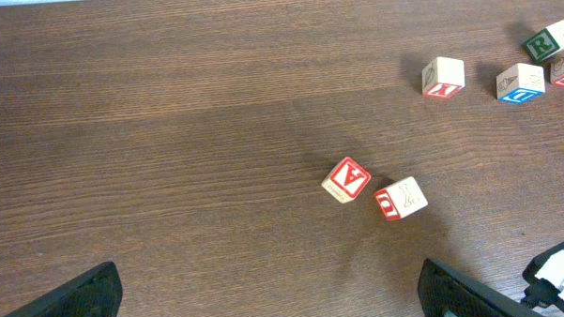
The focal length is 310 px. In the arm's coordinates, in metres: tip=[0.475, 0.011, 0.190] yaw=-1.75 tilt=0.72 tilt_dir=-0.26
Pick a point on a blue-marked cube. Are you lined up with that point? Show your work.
Blue-marked cube: pixel (520, 81)
Spot straight below the gripper: (254, 260)
Offset right in the image ≈ 0.280 m
Offset up in the image ≈ 0.187 m
Image right, in the arm's axes = (cos(yaw), sin(yaw)) = (cos(-1.75), sin(-1.75)) = (-0.178, -0.984)
Image up, in the arm's axes = (-sin(yaw), cos(yaw)) = (0.984, -0.178)
Move = offset right * image right + offset up * image up = 0.280 * (-0.178, -0.984) + 0.187 * (0.984, -0.178) = (0.134, -0.309) m
New position = tip + move = (0.475, 0.011) + (0.134, -0.309) = (0.609, -0.298) m
Distance to move = sqrt(0.134^2 + (-0.309)^2) = 0.337 m
Lined up (within 0.02 m)? 0.337 >= 0.02, so no
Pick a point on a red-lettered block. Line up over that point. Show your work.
Red-lettered block: pixel (344, 182)
Spot straight below the gripper: (254, 260)
Offset right in the image ≈ 0.080 m
Offset up in the image ≈ 0.070 m
Image right, in the arm's axes = (cos(yaw), sin(yaw)) = (cos(-1.75), sin(-1.75)) = (-0.178, -0.984)
Image up, in the arm's axes = (-sin(yaw), cos(yaw)) = (0.984, -0.178)
Move = offset right * image right + offset up * image up = 0.080 * (-0.178, -0.984) + 0.070 * (0.984, -0.178) = (0.055, -0.091) m
New position = tip + move = (0.475, 0.011) + (0.055, -0.091) = (0.530, -0.080) m
Distance to move = sqrt(0.055^2 + (-0.091)^2) = 0.106 m
Already lined up (within 0.02 m)? 0.106 >= 0.02, so no
